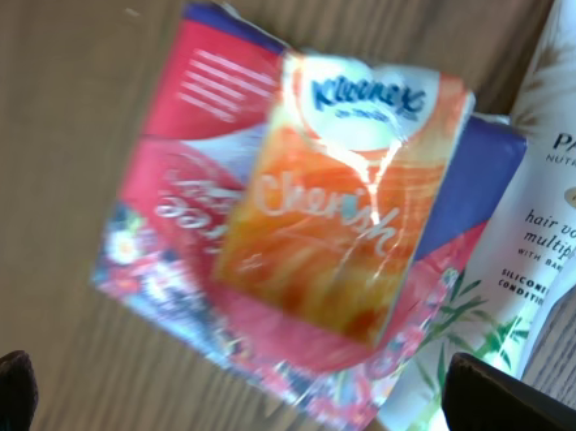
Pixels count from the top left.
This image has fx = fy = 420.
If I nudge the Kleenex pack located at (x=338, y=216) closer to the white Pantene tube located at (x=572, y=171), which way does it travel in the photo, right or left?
right

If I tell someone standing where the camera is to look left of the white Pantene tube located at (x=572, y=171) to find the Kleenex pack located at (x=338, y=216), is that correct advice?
yes

